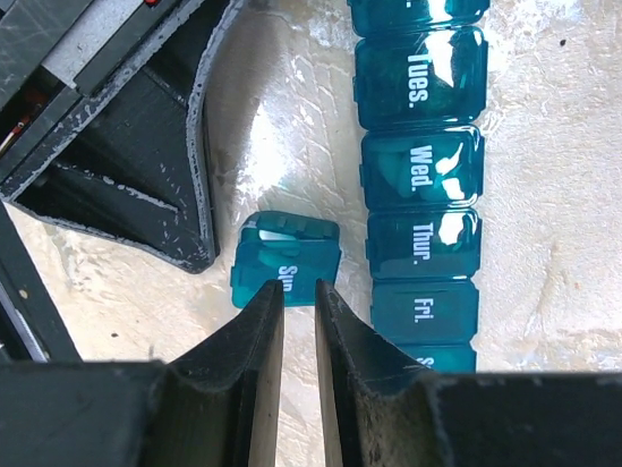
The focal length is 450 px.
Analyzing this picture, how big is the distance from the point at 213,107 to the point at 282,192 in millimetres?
43

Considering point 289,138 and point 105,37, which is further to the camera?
point 289,138

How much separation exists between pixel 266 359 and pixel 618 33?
154mm

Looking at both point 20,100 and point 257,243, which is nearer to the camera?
point 20,100

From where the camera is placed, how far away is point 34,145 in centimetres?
12.0

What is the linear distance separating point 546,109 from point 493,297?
0.079 metres

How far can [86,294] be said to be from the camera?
21.8 centimetres

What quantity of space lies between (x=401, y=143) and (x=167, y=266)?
0.122 metres

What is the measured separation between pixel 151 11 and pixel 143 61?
0.052 ft

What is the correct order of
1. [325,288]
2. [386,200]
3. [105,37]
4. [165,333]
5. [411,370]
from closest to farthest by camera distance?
1. [411,370]
2. [105,37]
3. [325,288]
4. [386,200]
5. [165,333]

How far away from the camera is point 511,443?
0.032m

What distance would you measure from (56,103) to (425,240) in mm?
121

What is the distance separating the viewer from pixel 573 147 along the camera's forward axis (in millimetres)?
163

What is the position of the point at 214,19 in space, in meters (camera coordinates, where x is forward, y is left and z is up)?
(0.110, 0.024, 0.053)

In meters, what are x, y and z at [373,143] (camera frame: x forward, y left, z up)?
(0.148, -0.021, 0.030)

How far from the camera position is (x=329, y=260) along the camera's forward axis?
0.171m

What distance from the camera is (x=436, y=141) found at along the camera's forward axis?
14.5 centimetres

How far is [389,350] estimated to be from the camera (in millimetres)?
88

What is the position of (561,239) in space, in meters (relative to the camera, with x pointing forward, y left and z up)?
(0.177, -0.099, -0.002)

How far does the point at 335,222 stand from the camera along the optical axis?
0.605ft

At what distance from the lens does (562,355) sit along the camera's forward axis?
0.199m

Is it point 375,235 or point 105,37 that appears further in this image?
point 375,235

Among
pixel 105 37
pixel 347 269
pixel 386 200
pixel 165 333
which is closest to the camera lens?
pixel 105 37
